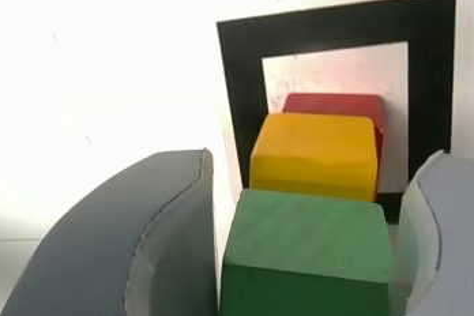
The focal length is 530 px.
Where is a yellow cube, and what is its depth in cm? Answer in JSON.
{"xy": [305, 153], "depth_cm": 17.2}
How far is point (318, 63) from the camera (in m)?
0.233
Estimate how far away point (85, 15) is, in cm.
24.6
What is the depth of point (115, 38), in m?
0.248
